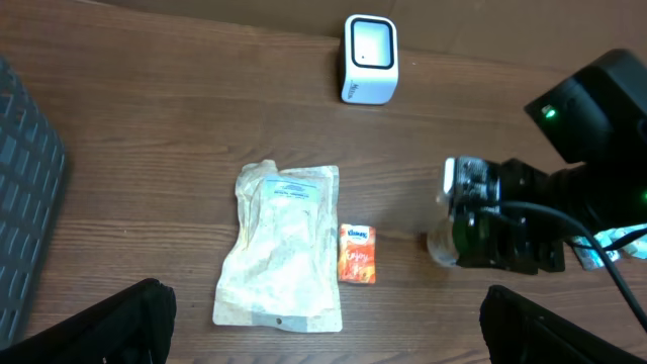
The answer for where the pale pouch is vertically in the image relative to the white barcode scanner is down.
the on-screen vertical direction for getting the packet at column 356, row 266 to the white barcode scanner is up
